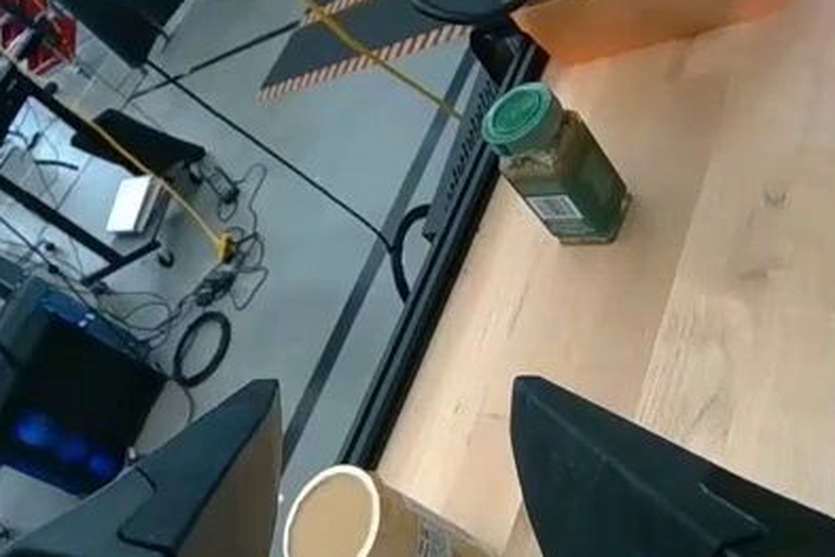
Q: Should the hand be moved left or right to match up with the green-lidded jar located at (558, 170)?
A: right
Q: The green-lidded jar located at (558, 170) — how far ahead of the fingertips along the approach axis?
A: 0.301 m
